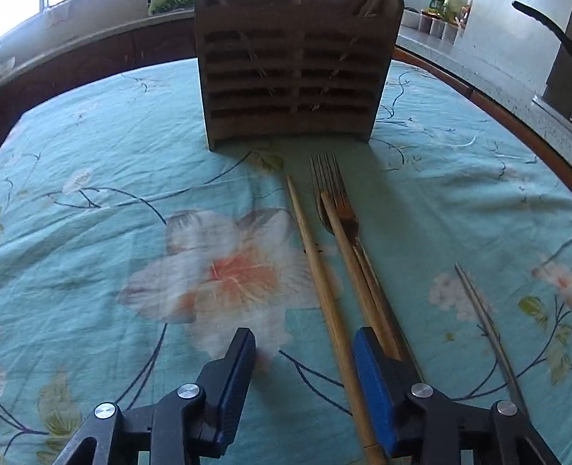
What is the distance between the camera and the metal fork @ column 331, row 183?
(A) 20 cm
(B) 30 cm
(A)
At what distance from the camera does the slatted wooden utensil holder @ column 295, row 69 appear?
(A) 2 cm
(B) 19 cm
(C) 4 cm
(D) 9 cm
(B)
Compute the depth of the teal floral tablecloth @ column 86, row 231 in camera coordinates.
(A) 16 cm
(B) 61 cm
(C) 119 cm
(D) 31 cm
(A)
